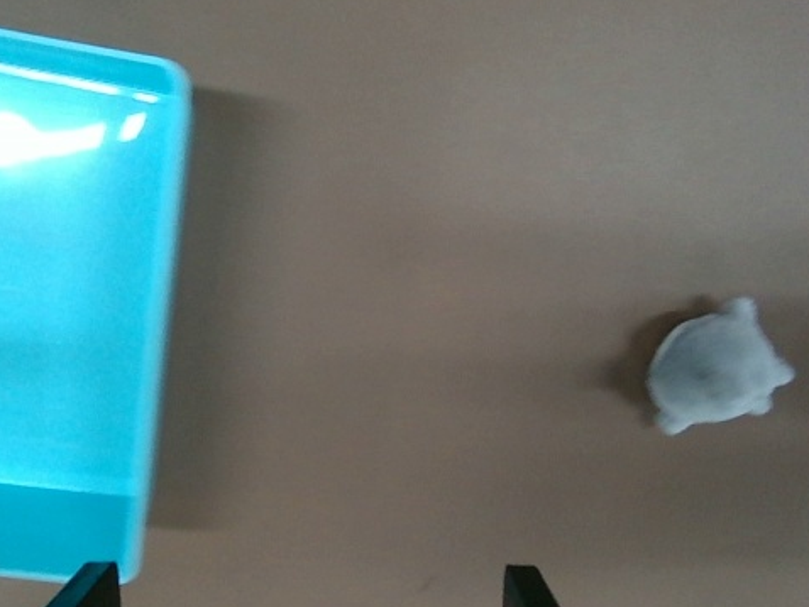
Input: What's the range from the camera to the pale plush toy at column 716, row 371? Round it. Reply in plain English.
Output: In camera coordinates, the pale plush toy at column 716, row 371 has a depth of 0.48 meters.
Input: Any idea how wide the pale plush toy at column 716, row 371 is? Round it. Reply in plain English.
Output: The real width of the pale plush toy at column 716, row 371 is roughly 0.09 meters.
